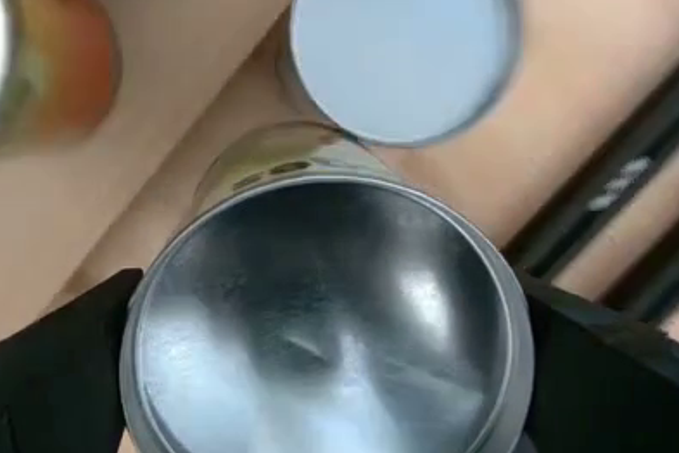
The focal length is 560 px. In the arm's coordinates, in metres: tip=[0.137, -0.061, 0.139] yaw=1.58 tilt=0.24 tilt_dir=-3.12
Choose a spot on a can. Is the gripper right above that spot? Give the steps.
Can: at (327, 344)
Going straight down, the gripper lands at: (325, 288)
Offset right in the image ≈ -0.002 m
Offset up in the image ≈ -0.004 m
Image right, in the arm's axes = (cos(yaw), sin(yaw)) = (cos(1.58), sin(1.58)) = (-0.009, 1.000)
Image up, in the arm's axes = (-sin(yaw), cos(yaw)) = (-1.000, -0.009)
Move = offset right * image right + offset up * image up = -0.002 * (-0.009, 1.000) + (-0.004) * (-1.000, -0.009) = (0.004, -0.002) m
Goal = tip + move = (0.137, -0.061) + (0.004, -0.002) = (0.141, -0.063) m
Distance to move = sqrt(0.004^2 + (-0.002)^2) = 0.004 m
Lined up (within 0.02 m)? 0.004 < 0.02, so yes
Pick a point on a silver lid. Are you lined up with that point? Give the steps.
Silver lid: at (406, 11)
Going straight down, the gripper lands at: (325, 288)
Offset right in the image ≈ 0.028 m
Offset up in the image ≈ 0.064 m
Image right, in the arm's axes = (cos(yaw), sin(yaw)) = (cos(1.58), sin(1.58)) = (-0.009, 1.000)
Image up, in the arm's axes = (-sin(yaw), cos(yaw)) = (-1.000, -0.009)
Move = offset right * image right + offset up * image up = 0.028 * (-0.009, 1.000) + 0.064 * (-1.000, -0.009) = (-0.064, 0.027) m
Goal = tip + move = (0.137, -0.061) + (-0.064, 0.027) = (0.073, -0.034) m
Distance to move = sqrt((-0.064)^2 + 0.027^2) = 0.069 m
Lined up (within 0.02 m)? 0.069 >= 0.02, so no
